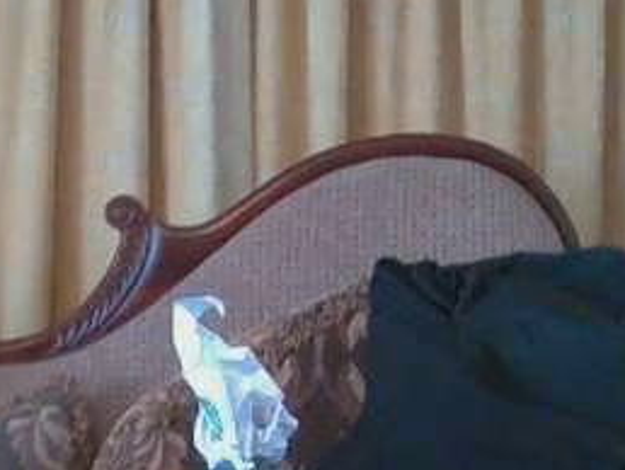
Pixel column 64, row 393 closer than pixel column 245, row 64?
Options: No | Yes
Yes
Range to pixel column 136, row 313?
Options: 3.85 meters | 1.66 meters | 5.86 meters | 2.53 meters
1.66 meters
distance camera pixel column 224, row 86
Options: 3.92 meters | 2.16 meters
2.16 meters
What's the distance to pixel column 270, row 209 from the camera position?
Options: 1.68 meters | 0.39 meters | 0.81 meters | 3.50 meters
1.68 meters
